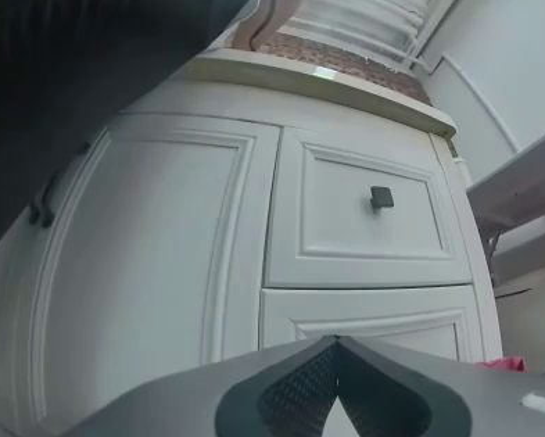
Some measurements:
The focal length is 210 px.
The straight-line distance between the cabinet at x=146, y=258 and the point at x=357, y=71 is 1875 millimeters.
The camera depth at the cabinet at x=146, y=258 is 207 millimeters.
Of the point at x=498, y=289 and the point at x=253, y=118, the one with the larger depth is the point at x=498, y=289.
Of the pair the point at x=357, y=71 and the point at x=273, y=212, the one farther out is the point at x=357, y=71.
